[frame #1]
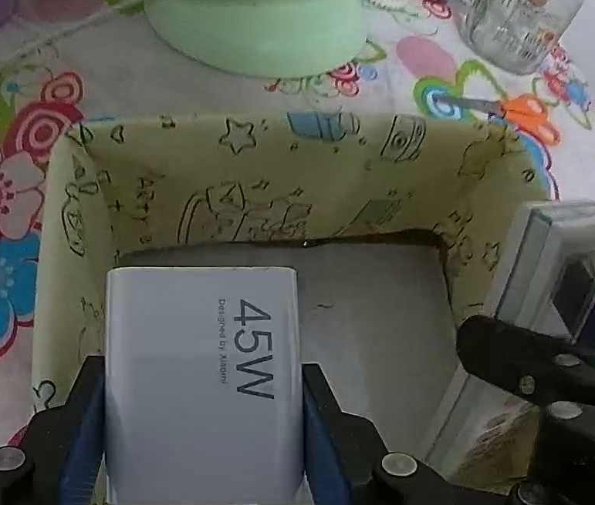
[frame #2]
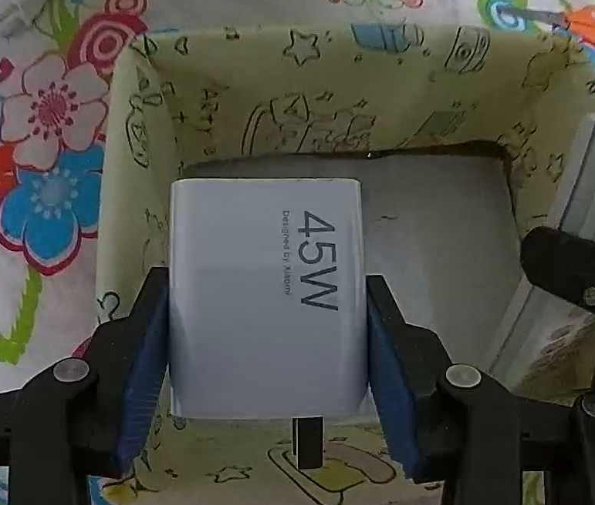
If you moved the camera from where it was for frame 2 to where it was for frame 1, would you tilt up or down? up
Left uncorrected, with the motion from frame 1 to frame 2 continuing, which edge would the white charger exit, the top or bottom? top
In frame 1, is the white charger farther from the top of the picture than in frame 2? yes
